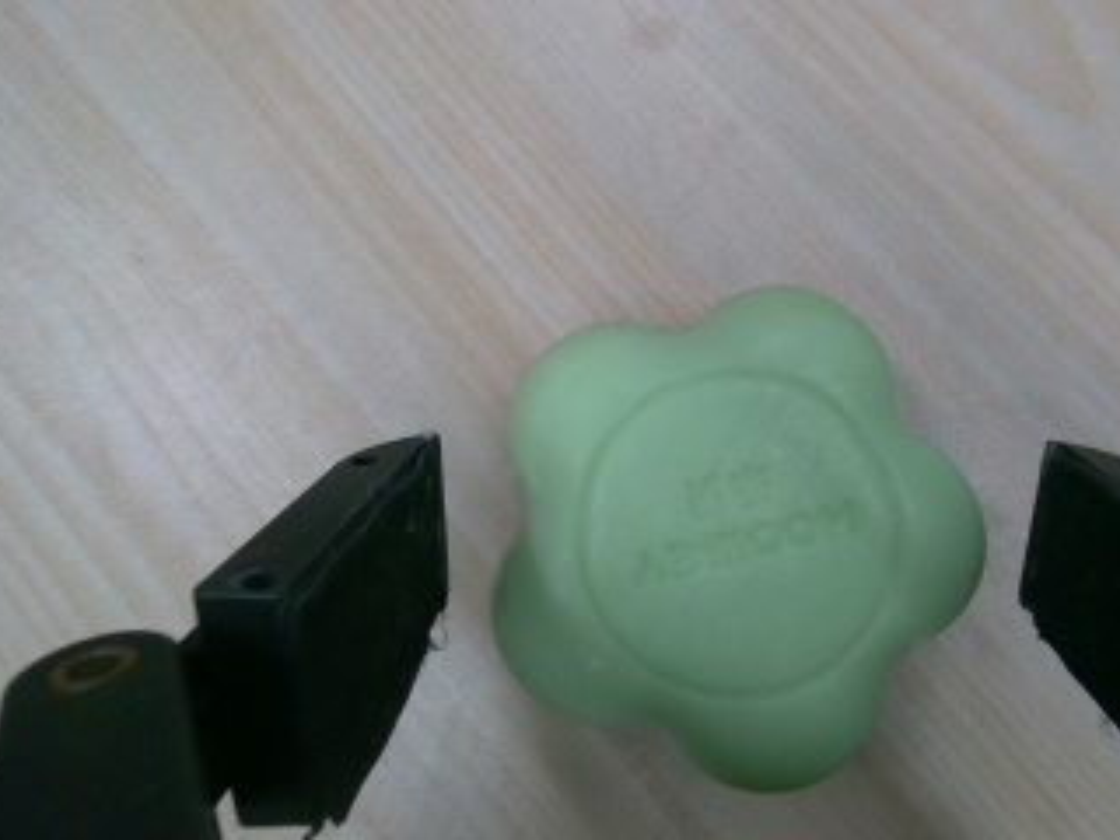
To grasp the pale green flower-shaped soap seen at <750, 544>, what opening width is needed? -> 0.060 m.
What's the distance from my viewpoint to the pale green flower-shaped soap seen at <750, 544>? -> 0.091 m.
